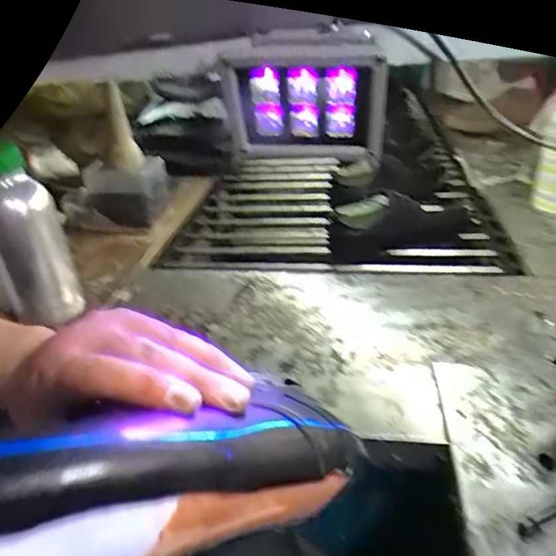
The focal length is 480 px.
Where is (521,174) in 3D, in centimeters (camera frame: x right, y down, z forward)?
(51.3, -21.8, 100.9)

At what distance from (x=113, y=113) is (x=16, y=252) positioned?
33.9cm

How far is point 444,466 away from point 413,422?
1.76 inches

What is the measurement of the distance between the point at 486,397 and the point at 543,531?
13.7cm

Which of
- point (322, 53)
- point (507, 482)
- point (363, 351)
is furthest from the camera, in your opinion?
point (363, 351)

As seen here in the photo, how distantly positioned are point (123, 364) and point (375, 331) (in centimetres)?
40.3

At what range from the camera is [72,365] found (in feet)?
0.756

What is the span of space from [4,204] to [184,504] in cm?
51.2

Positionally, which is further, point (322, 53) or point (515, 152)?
point (515, 152)

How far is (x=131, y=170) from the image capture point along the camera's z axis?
823mm

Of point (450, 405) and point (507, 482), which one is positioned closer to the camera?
point (507, 482)

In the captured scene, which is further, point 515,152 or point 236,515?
point 515,152

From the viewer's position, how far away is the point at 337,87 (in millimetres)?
364

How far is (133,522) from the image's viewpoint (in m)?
0.173

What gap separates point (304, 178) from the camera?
1.217m

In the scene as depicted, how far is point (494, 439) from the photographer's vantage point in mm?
426

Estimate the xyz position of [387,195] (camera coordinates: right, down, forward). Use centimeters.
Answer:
(19.6, -14.8, 85.7)

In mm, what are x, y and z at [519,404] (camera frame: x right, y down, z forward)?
(227, 119, 451)

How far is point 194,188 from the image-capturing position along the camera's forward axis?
40.72 inches

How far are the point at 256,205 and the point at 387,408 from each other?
2.667 feet

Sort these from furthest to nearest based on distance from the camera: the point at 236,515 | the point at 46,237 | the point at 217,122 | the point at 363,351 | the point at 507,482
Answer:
the point at 217,122 > the point at 46,237 > the point at 363,351 > the point at 507,482 > the point at 236,515

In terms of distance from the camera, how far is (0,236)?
1.896 ft

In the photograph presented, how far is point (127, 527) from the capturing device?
17.3 cm
